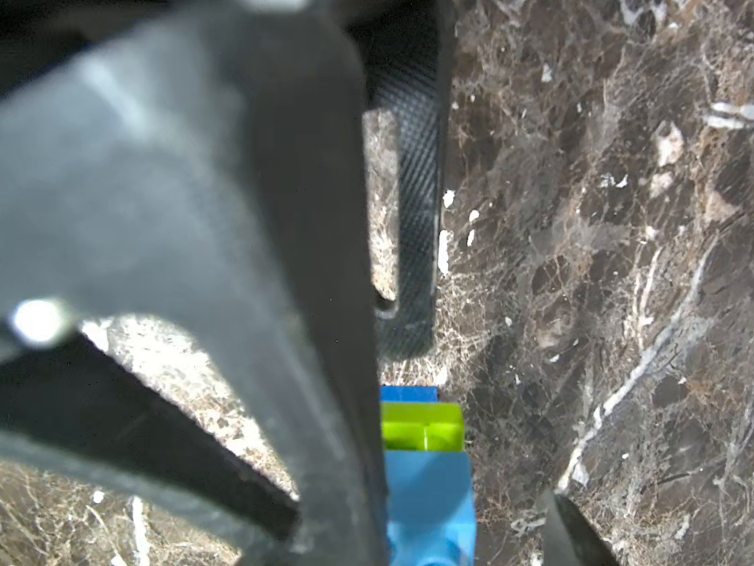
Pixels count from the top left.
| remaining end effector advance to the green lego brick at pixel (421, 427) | 2 centimeters |
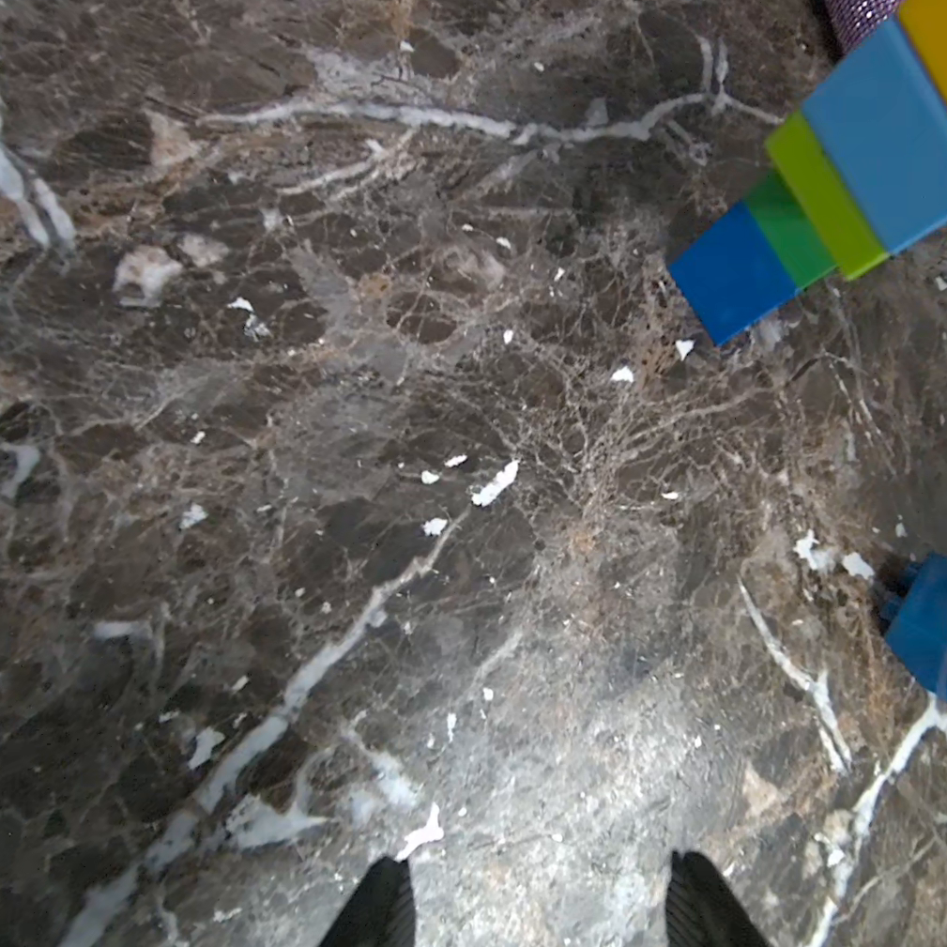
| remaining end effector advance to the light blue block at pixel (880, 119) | 6 centimeters |
